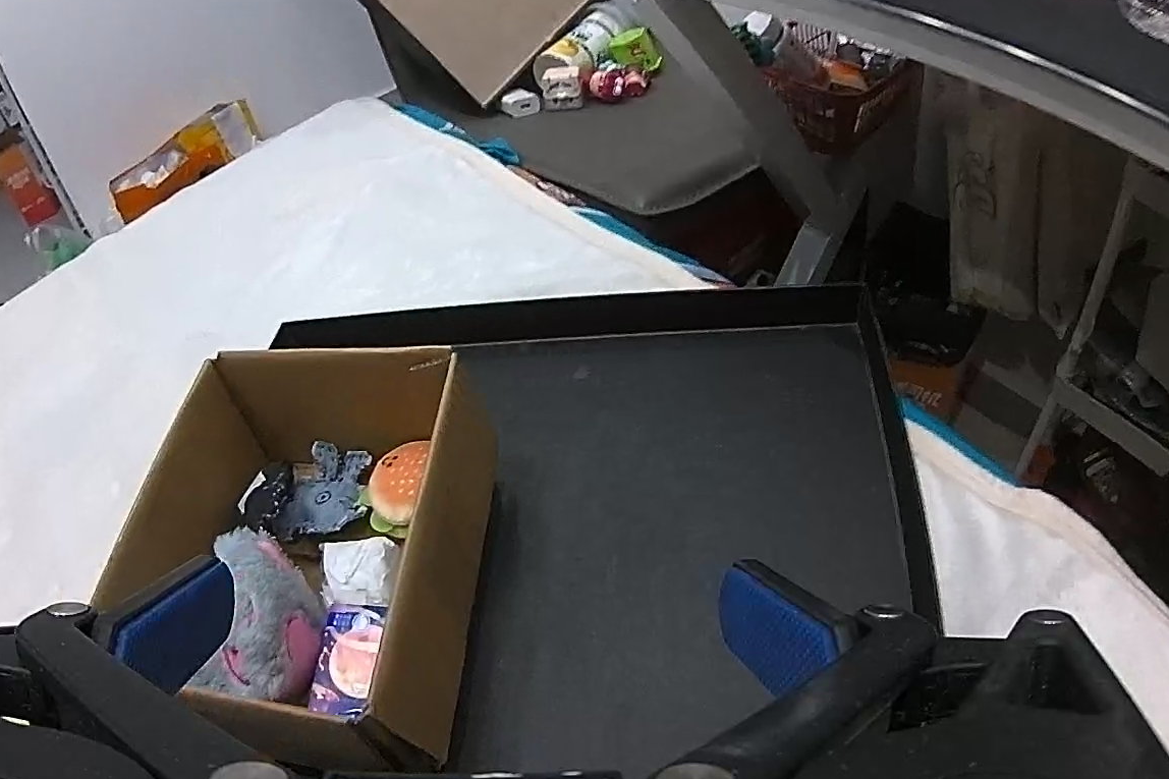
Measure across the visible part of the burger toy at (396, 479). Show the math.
Real span ~ 5.0 cm
Endpoints: (381, 532), (408, 443)
Span in pixels = sqrt((408 - 381)**2 + (532 - 443)**2) = 93 px
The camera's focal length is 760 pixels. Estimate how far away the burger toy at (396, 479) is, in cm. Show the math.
Depth = focal length * real span / span in pixels = 760 * 5.0 / 93 = 40.9 cm
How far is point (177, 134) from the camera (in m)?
1.49
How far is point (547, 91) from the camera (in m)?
0.81
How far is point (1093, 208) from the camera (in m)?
0.49
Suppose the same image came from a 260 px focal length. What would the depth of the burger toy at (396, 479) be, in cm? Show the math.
Depth = focal length * real span / span in pixels = 260 * 5.0 / 93 = 14.0 cm
